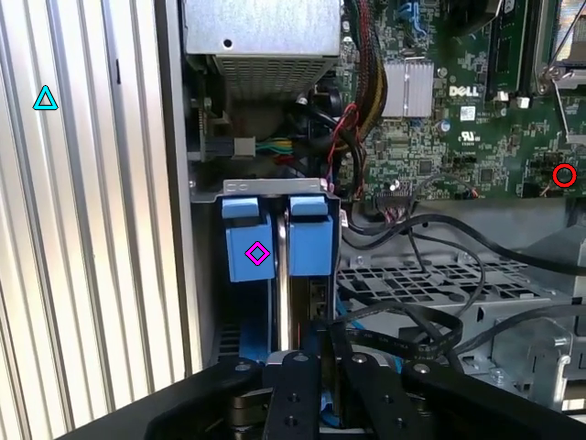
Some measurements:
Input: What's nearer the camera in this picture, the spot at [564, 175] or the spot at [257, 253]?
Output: the spot at [257, 253]
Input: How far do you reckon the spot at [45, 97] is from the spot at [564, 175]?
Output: around 454mm
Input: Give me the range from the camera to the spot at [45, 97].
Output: around 288mm
